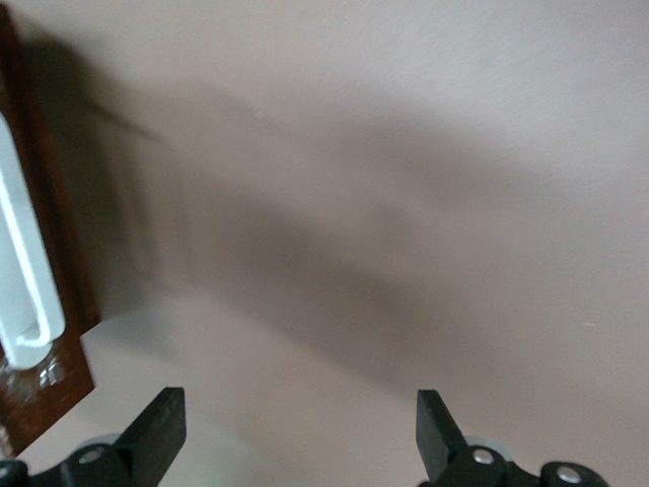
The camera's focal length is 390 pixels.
How much do the fingers need to go left or right to get in line with the long white bar handle at <24, 253>?
Roughly 19.7 cm to the left for the long white bar handle at <24, 253>.
What's the approach distance from the fingertips to the long white bar handle at <24, 253>?
11.6 cm ahead.
